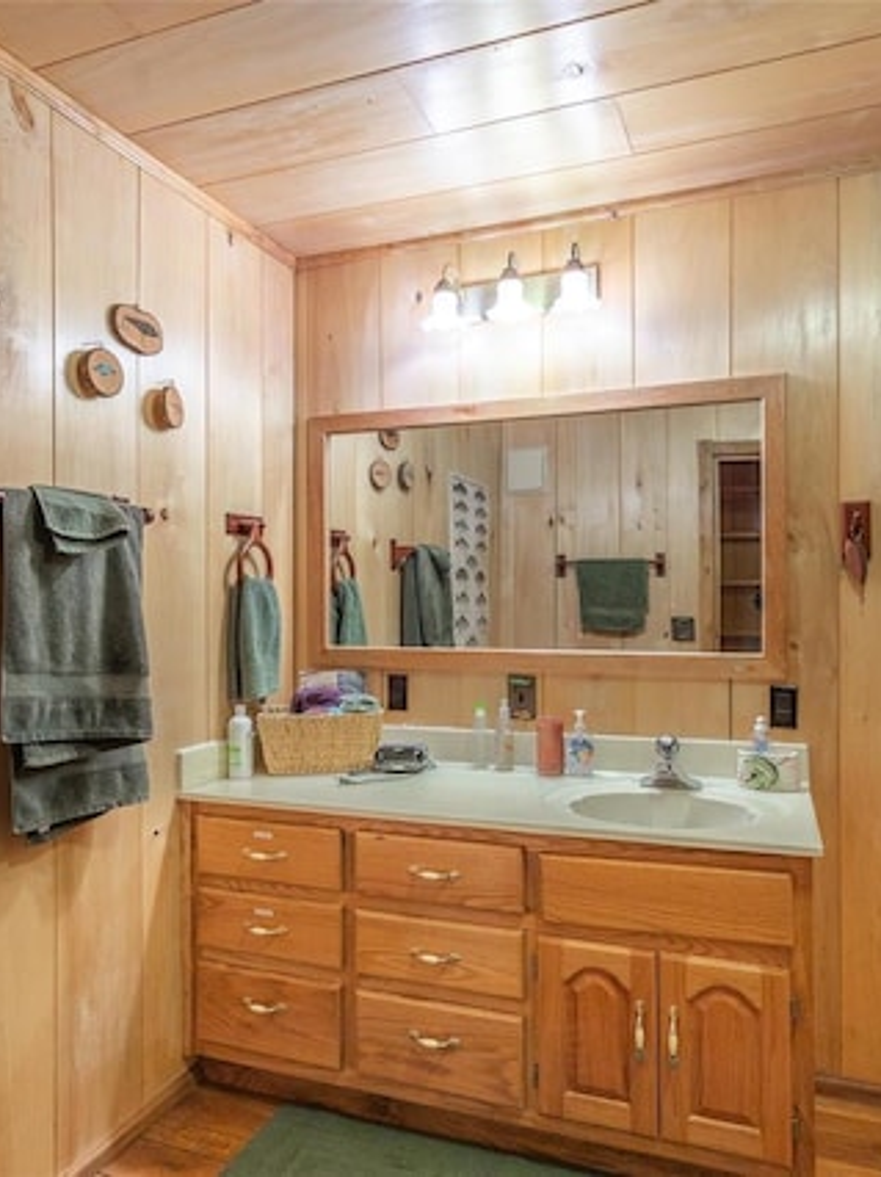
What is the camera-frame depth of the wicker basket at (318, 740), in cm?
227.1
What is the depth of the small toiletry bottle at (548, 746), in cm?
224.8
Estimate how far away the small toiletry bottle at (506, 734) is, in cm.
234.4
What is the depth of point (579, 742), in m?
2.241
